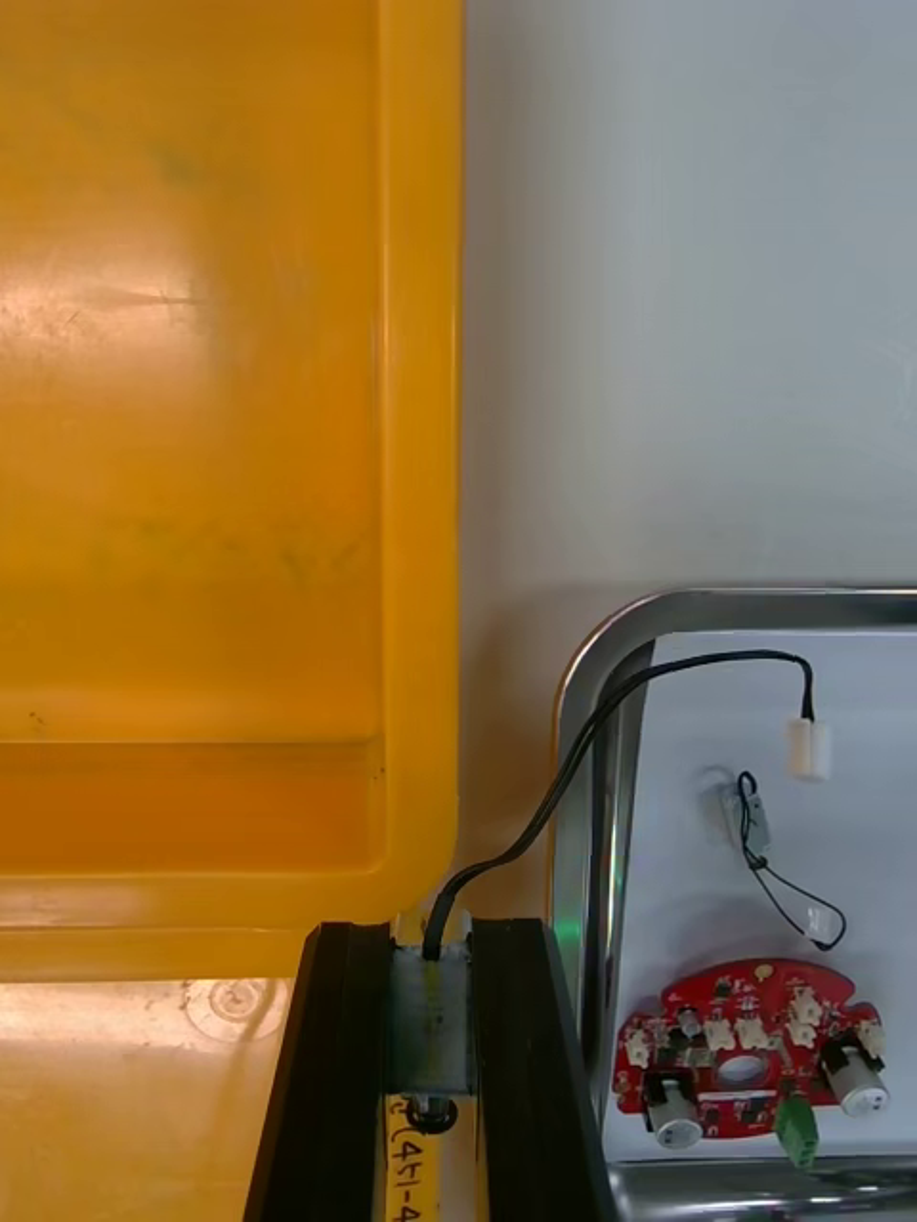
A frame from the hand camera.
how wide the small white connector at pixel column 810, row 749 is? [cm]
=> 1.3 centimetres
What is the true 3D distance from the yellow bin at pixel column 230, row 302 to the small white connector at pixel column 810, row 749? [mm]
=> 226 millimetres
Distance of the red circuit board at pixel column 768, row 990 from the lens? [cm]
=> 24.6 centimetres
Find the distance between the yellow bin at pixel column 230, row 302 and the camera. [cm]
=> 21.0 centimetres
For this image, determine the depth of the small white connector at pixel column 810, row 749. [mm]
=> 244 millimetres
